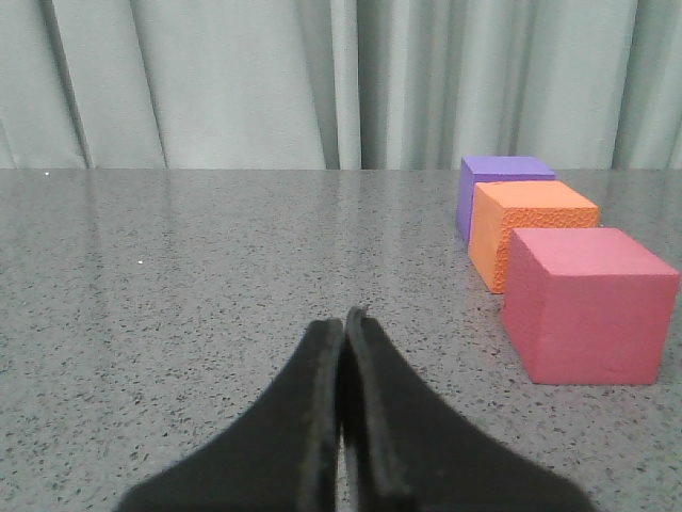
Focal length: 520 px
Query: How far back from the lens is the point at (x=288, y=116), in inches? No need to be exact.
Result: About 25 inches.
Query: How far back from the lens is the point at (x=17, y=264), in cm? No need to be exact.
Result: About 39 centimetres.
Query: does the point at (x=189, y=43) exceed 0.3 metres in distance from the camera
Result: Yes.
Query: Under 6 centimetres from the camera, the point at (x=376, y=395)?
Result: No.
